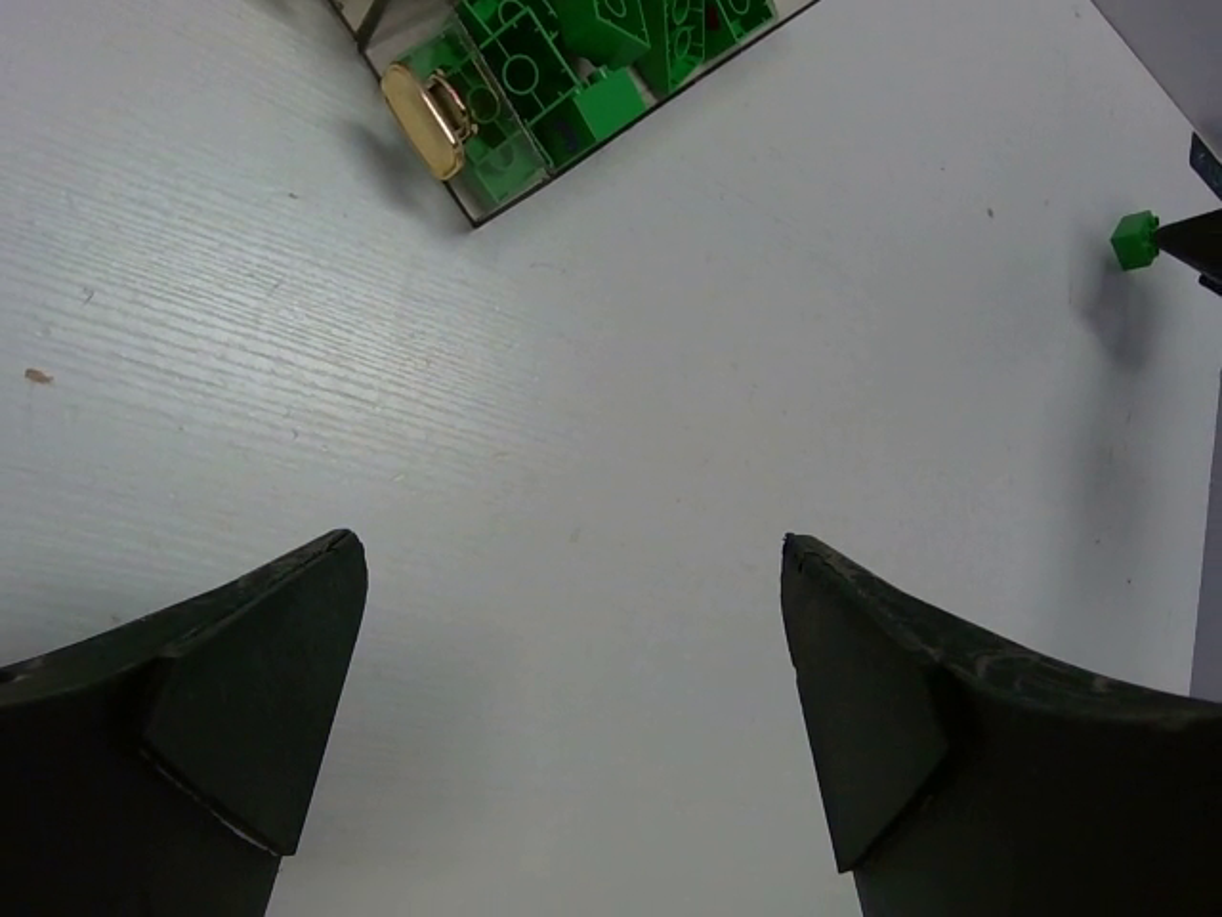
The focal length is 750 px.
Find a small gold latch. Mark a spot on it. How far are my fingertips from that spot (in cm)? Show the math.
Where the fingertips would meet: at (569, 550), depth ≈ 14.9 cm
Small gold latch: at (430, 113), depth ≈ 24.9 cm
Forward = object depth − fingertip depth = 24.9 − 14.9 = 10.0 cm
Right of the fingertips ≈ -5.0 cm
Down from the fingertips ≈ -13.4 cm
Distance = √(forward² + right² + down²) = √(10.0² + (-5.0)² + (-13.4)²) = 17.5 cm
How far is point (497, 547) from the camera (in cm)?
31.0
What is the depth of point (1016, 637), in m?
0.51
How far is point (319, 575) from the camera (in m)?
0.12
